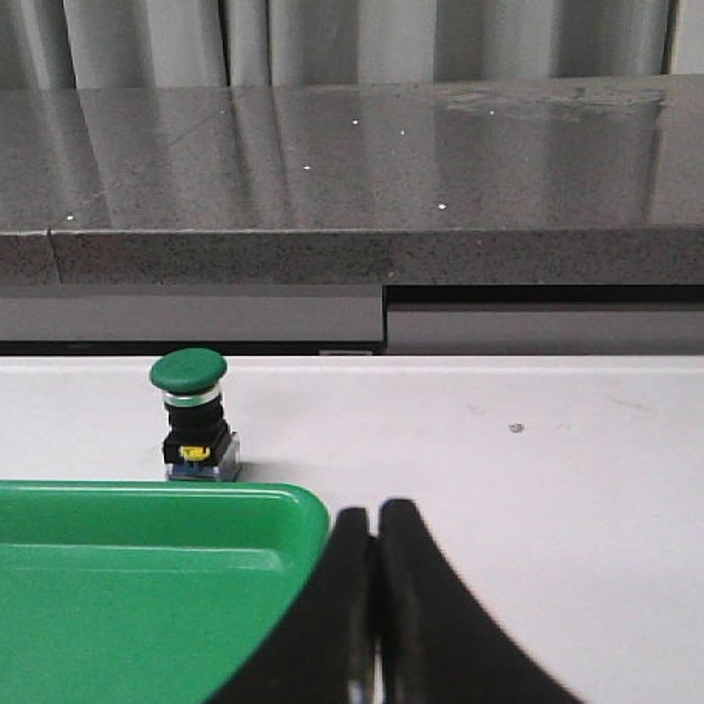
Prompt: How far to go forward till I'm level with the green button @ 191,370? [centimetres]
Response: 26.2

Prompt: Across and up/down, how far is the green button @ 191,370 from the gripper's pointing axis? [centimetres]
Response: left: 9.3; down: 7.2

